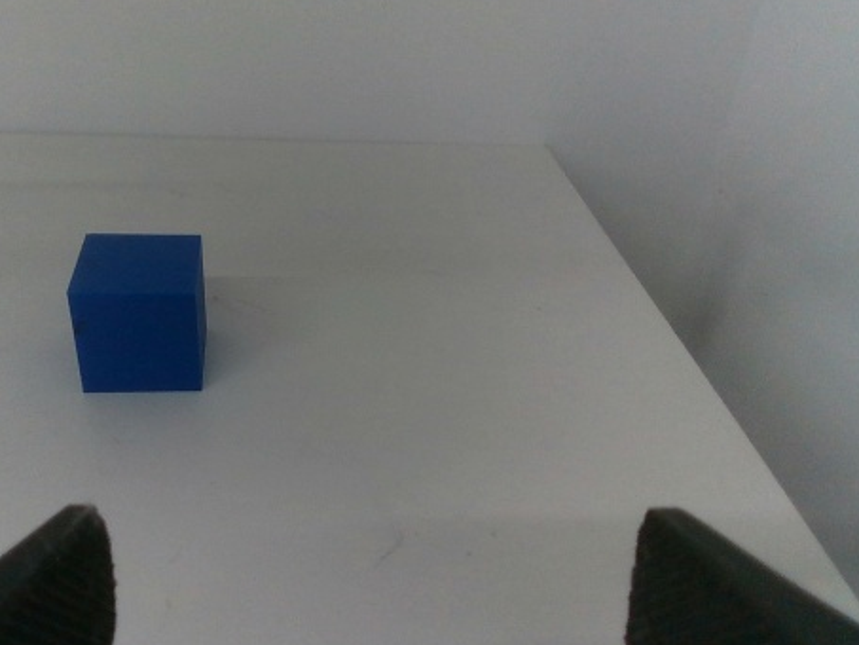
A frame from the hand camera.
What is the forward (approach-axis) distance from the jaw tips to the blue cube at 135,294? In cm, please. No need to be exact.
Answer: Approx. 23 centimetres.
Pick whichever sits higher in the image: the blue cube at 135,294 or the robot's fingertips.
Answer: The blue cube at 135,294 is higher in the image.
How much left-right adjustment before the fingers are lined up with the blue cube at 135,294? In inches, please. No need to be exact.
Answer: Should be 3 inches left.
